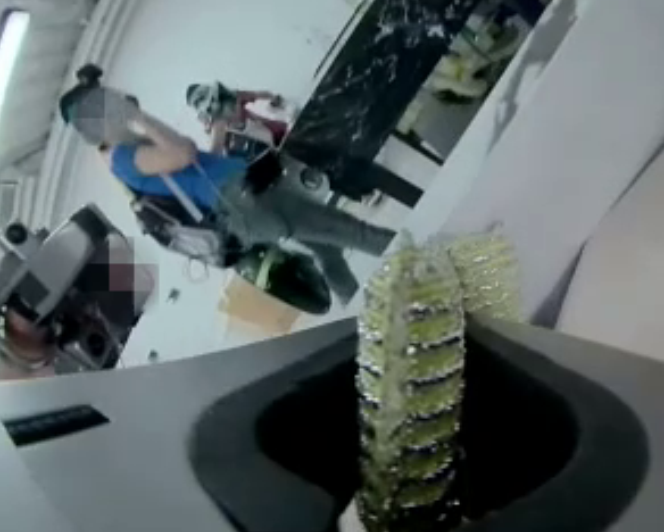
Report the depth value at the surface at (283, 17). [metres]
About 2.57 m.
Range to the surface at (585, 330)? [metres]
About 0.16 m.
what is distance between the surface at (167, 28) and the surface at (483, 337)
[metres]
About 3.66 m.
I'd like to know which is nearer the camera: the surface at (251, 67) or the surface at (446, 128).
The surface at (446, 128).
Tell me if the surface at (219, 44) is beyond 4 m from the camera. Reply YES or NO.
NO.
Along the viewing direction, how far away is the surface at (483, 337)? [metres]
About 0.09 m.
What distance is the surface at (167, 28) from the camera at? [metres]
About 2.65 m.
